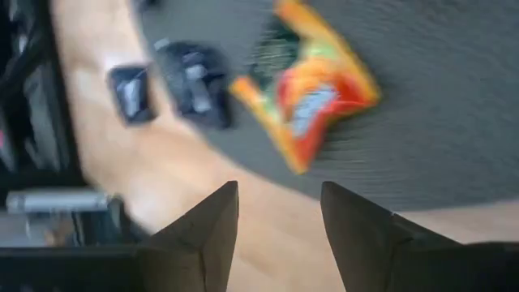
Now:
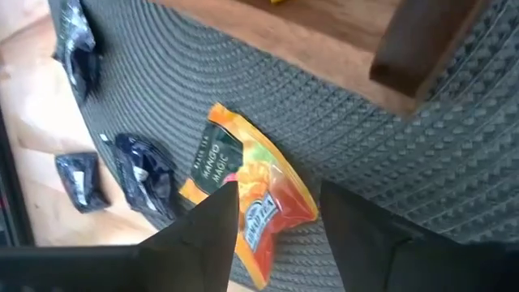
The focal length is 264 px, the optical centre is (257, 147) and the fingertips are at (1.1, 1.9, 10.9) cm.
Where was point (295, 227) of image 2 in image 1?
[352, 117]
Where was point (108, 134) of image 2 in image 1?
[163, 41]
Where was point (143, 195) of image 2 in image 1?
[194, 97]
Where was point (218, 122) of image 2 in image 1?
[282, 18]
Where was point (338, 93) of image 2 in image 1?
out of view
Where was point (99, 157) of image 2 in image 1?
[150, 71]
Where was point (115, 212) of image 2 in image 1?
[162, 125]
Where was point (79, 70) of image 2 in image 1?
out of view
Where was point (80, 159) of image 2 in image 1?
[132, 72]
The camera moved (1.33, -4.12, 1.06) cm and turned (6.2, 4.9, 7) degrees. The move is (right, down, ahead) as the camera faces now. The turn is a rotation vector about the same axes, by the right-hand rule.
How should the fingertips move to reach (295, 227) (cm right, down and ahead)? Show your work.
Match in image 1: (352, 117)
Lens distortion: small
With the camera's turn undone = (352, 117) rotated by (-6.2, -4.9, -7) degrees = (324, 136)
Shift in y = 136 - 227 = -91 px
Pixels from centre = 136 - 147 = -11 px
Depth = (focal length · move down - pixels from centre · move ahead) / shift = (264 · (-4.12) - (-11) · 1.06) / (-91) = (-1087.68 - (-11.66)) / (-91) = -1076.02 / (-91) = 11.8 cm
Right of the camera = (x - centre x) · depth / focal length = (295 - 257) · 11.8 / 264 = 1.7 cm
Down from the camera = (y - centre y) · depth / focal length = (227 - 147) · 11.8 / 264 = 3.6 cm
Offset = (right, down, depth) - fingertips = (1.7, 3.6, 11.8) - (1.1, 1.9, 10.9) = (0.6, 1.7, 0.9) cm
If I closed now, would that point be between the fingertips? no
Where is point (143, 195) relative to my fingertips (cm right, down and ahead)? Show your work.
Match in image 1: (194, 97)
Lens distortion: small
With the camera's turn undone = (194, 97) rotated by (-6.2, -4.9, -7) degrees = (167, 135)
Shift in y = 135 - 195 = -60 px
Pixels from centre = 135 - 147 = -12 px
Depth = (focal length · move down - pixels from centre · move ahead) / shift = (264 · (-4.12) - (-12) · 1.06) / (-60) = (-1087.68 - (-12.72)) / (-60) = -1074.96 / (-60) = 17.9 cm
Right of the camera = (x - centre x) · depth / focal length = (143 - 257) · 17.9 / 264 = -7.7 cm
Down from the camera = (y - centre y) · depth / focal length = (195 - 147) · 17.9 / 264 = 3.3 cm
Offset = (right, down, depth) - fingertips = (-7.7, 3.3, 17.9) - (1.1, 1.9, 10.9) = (-8.8, 1.4, 7.0) cm
If I closed now, would that point be between the fingertips? no
